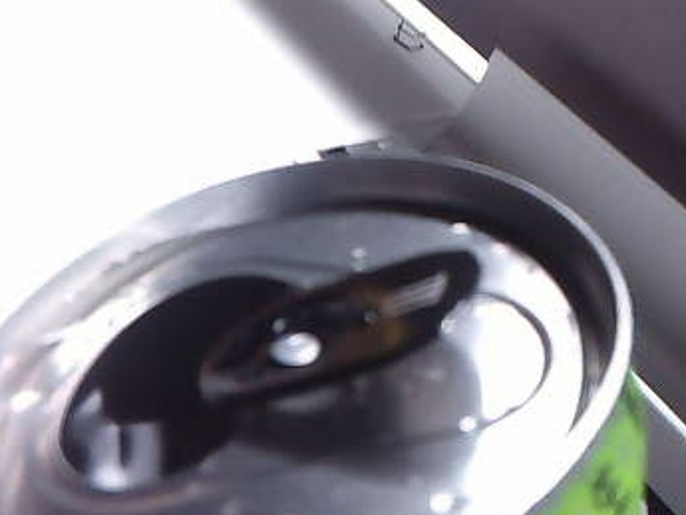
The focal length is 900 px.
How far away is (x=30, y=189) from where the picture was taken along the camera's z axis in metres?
0.370

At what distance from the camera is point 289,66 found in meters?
0.495

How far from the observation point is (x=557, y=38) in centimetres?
46.1

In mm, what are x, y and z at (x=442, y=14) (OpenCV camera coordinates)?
(59, -146, 532)

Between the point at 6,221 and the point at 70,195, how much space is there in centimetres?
2.8

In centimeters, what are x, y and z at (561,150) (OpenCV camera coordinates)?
(10.5, -5.1, 42.5)

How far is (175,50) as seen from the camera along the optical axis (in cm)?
47.6

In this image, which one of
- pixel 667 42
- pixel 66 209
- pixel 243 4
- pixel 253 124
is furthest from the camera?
pixel 243 4

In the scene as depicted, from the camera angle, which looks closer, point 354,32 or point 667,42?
point 667,42

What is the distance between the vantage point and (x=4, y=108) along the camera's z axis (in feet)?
1.322

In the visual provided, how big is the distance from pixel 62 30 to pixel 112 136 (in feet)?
0.291

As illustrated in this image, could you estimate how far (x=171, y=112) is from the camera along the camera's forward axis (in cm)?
43.3

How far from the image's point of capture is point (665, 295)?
0.393 meters

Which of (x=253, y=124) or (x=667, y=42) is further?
(x=253, y=124)

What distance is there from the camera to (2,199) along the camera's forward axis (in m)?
0.362

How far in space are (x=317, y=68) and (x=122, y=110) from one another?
123mm

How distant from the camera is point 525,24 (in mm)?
478

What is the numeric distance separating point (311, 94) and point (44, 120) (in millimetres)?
136

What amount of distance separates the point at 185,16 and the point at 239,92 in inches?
2.95

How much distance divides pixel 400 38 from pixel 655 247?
23.5 centimetres

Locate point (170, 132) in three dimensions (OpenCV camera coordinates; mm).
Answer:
(-78, -58, 422)

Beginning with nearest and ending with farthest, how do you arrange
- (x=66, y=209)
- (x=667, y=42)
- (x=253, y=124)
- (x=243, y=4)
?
(x=66, y=209)
(x=667, y=42)
(x=253, y=124)
(x=243, y=4)
